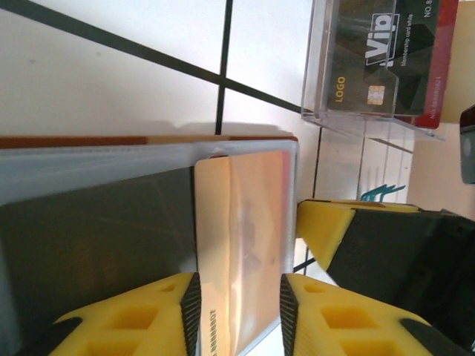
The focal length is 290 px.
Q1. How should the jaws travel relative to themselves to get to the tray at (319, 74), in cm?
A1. Shift 4.8cm to the right, 5.1cm up and 11.6cm forward.

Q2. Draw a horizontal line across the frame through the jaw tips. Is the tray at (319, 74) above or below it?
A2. In the frame, the tray at (319, 74) is above the jaw tips.

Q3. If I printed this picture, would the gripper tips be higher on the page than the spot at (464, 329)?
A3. Yes.

